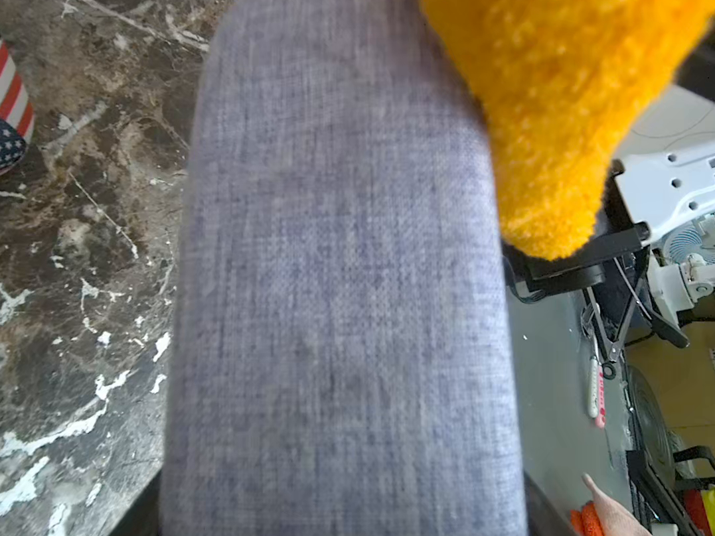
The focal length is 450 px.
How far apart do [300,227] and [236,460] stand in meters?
0.035

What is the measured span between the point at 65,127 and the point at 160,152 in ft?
0.150

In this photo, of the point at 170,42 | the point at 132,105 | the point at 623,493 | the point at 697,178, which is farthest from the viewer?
the point at 623,493

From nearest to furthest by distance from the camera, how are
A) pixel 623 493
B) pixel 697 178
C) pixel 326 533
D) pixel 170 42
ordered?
pixel 326 533 < pixel 170 42 < pixel 697 178 < pixel 623 493

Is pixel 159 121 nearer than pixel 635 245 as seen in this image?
Yes

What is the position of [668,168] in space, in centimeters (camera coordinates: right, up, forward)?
(21.1, 6.4, 30.9)

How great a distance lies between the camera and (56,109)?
19.5cm

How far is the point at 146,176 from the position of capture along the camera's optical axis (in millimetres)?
221

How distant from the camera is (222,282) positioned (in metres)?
0.074

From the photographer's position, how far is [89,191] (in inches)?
7.81

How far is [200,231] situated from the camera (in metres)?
0.077

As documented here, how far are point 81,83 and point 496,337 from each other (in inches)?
8.92

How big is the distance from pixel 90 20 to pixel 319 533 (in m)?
0.255

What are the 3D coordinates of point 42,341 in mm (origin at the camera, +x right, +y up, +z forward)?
(-123, -27, 171)

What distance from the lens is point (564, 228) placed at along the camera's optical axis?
3.79 inches

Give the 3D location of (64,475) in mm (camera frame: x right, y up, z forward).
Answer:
(-110, -72, 168)

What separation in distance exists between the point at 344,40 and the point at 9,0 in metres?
0.208

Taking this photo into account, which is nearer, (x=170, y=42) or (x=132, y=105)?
(x=132, y=105)

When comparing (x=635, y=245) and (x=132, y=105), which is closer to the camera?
(x=132, y=105)

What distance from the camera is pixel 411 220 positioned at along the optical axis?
0.073 meters

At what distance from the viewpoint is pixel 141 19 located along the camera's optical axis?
0.242m

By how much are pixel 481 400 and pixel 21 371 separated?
0.566 feet

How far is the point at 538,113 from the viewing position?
0.236ft
